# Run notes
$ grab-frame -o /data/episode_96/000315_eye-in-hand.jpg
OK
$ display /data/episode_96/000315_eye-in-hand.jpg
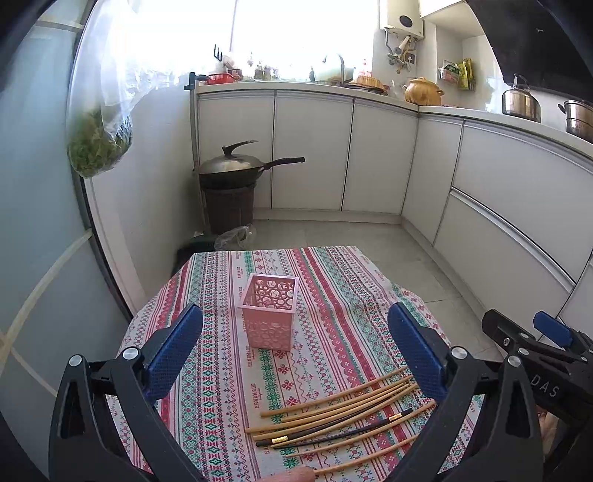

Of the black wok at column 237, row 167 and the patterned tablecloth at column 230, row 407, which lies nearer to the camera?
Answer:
The patterned tablecloth
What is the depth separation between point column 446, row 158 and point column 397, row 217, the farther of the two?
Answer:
0.502 meters
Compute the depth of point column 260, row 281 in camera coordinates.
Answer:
0.361 meters
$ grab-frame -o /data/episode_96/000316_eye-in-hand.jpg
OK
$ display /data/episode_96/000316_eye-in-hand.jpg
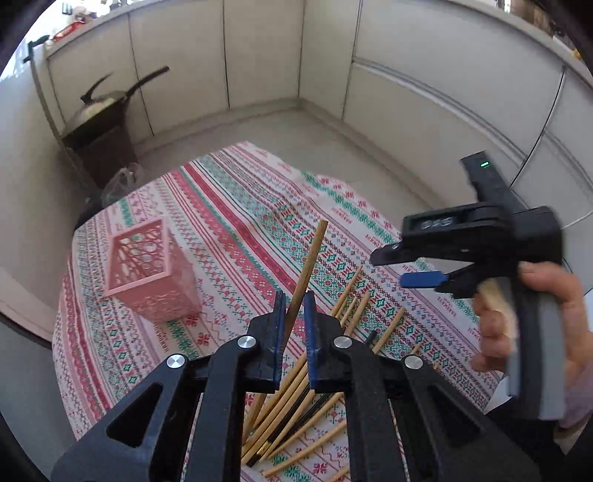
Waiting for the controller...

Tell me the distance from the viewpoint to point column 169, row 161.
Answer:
0.873 meters
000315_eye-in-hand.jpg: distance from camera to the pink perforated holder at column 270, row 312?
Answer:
0.292 meters
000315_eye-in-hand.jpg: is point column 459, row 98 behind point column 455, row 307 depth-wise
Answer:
Yep
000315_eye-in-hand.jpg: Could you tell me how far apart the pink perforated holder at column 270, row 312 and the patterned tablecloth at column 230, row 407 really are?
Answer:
0.155 meters
